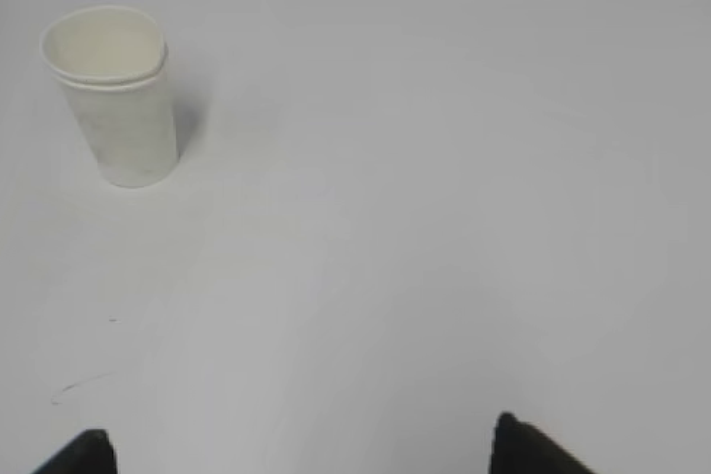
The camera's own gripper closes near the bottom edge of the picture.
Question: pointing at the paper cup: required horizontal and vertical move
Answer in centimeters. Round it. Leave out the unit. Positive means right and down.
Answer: -12, -4

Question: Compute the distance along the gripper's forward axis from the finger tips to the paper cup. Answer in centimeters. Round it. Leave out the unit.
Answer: 38

